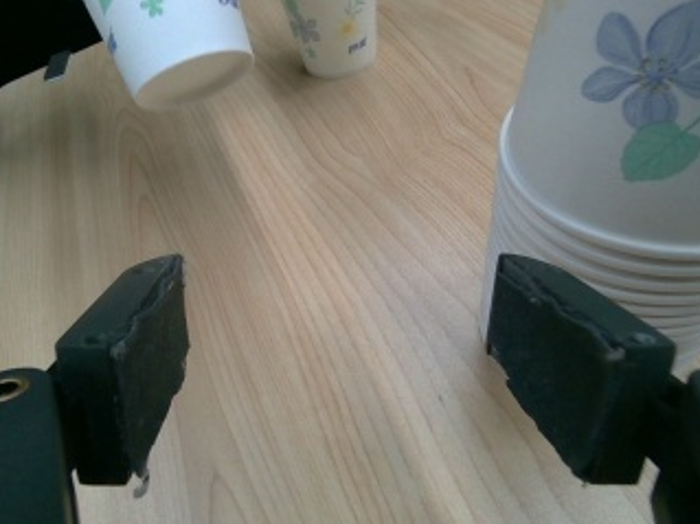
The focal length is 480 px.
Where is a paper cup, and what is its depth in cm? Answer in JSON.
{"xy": [176, 38], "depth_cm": 17.5}
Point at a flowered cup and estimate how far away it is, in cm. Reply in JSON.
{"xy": [637, 134], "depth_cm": 9.0}
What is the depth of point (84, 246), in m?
0.293
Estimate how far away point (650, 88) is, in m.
0.084
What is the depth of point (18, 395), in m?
0.065
